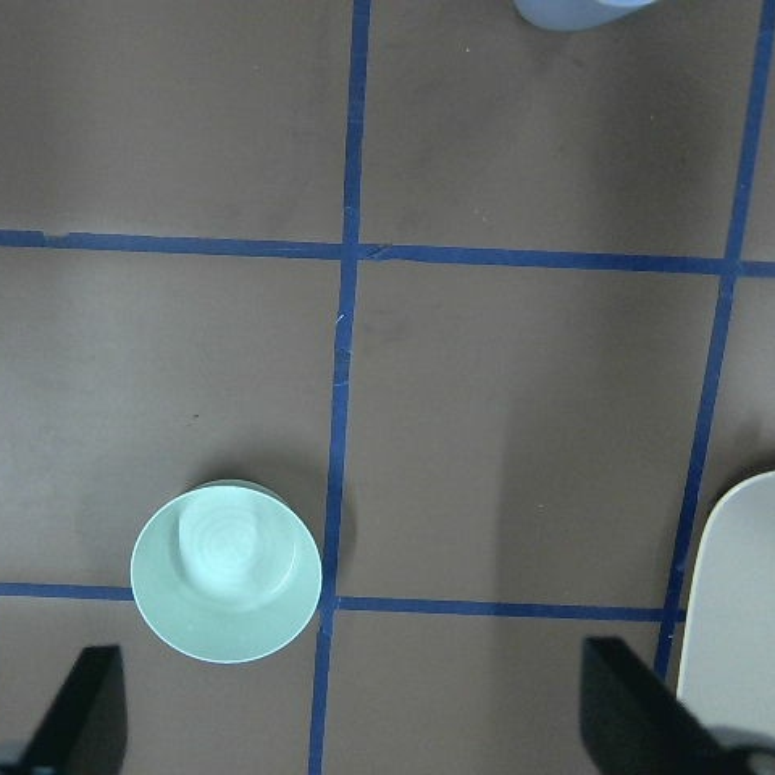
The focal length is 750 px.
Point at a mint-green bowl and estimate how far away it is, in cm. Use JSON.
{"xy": [228, 570], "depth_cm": 51.4}
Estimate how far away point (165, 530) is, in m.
0.49
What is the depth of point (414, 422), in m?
0.49
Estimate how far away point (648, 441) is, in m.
0.49
